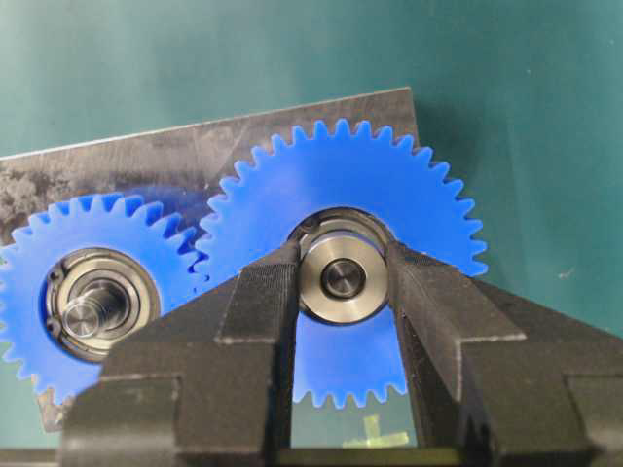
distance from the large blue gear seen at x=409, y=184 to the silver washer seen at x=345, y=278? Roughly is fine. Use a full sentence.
The large blue gear seen at x=409, y=184 and the silver washer seen at x=345, y=278 sit about 0.04 meters from each other.
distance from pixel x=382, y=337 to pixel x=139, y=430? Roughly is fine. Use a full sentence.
Pixel x=382, y=337 and pixel x=139, y=430 sit about 0.11 meters from each other.
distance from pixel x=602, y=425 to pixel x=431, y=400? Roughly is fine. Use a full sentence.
Pixel x=602, y=425 and pixel x=431, y=400 sit about 0.05 meters from each other.
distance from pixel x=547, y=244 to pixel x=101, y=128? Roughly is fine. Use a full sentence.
Pixel x=547, y=244 and pixel x=101, y=128 sit about 0.17 meters from each other.
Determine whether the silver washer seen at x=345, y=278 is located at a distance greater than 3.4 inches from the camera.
Yep.
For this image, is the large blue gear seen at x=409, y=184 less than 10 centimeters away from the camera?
Nope.
